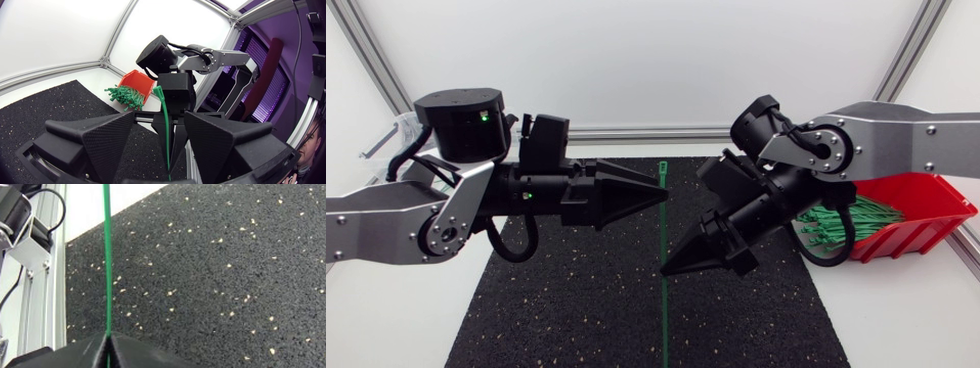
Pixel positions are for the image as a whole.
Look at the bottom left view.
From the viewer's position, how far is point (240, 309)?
257 millimetres

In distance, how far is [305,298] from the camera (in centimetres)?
23.1

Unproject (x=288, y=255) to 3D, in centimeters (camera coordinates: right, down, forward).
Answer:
(14.3, -2.2, 26.3)

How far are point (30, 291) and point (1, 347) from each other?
12.6cm

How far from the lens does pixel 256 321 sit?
0.243 m

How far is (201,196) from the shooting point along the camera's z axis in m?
0.368

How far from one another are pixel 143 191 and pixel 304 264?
310 mm

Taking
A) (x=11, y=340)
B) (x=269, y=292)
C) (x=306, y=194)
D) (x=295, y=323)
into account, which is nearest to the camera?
(x=295, y=323)

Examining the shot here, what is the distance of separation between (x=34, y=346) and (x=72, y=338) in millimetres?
57

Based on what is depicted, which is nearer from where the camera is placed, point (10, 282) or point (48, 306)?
point (48, 306)

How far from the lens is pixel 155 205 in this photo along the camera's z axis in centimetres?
40.2

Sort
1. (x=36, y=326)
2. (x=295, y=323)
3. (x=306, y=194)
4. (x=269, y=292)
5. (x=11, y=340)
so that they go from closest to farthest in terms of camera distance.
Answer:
(x=295, y=323) → (x=269, y=292) → (x=306, y=194) → (x=36, y=326) → (x=11, y=340)

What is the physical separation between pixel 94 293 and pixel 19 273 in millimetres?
227

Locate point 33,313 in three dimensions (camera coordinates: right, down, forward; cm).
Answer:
(-19.8, 6.0, 35.3)

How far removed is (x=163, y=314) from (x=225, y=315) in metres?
0.073

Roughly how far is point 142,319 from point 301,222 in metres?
0.228

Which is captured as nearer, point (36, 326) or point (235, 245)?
point (235, 245)

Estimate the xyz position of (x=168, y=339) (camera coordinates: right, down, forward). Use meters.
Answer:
(0.007, 0.069, 0.272)

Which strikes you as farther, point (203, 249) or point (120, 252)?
point (120, 252)

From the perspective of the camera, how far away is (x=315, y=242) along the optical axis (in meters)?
0.255

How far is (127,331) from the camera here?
29.8 cm

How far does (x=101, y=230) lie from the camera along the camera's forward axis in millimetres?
428

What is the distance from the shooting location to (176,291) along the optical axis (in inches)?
11.87
